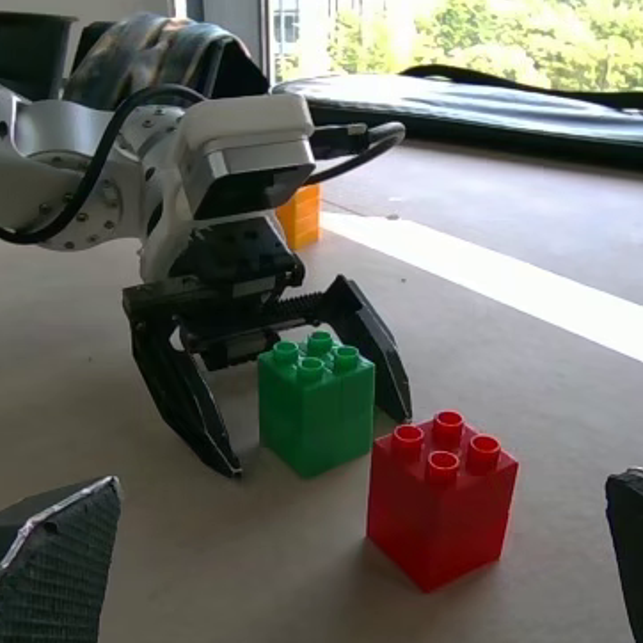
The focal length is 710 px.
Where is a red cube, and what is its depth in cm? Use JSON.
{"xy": [441, 494], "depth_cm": 18.3}
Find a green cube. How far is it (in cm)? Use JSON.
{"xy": [318, 384], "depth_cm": 23.4}
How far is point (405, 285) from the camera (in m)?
0.399
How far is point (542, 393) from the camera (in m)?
0.299
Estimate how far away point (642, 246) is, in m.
0.466
